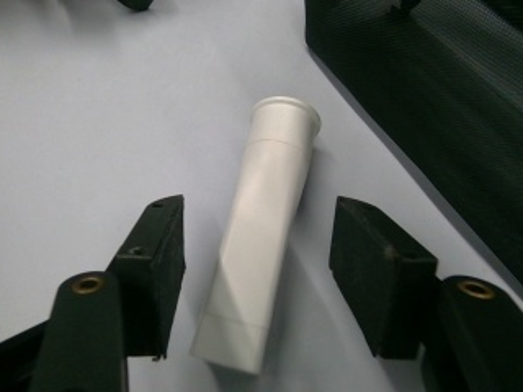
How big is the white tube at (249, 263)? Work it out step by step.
Real span ≈ 8.8 cm
Edge pixels: (224, 364), (293, 98)
Span in the image = √((293 − 224)² + (364 − 98)²) = 275 px
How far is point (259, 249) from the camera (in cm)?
10.6
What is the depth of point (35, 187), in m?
0.150
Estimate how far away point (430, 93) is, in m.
0.149
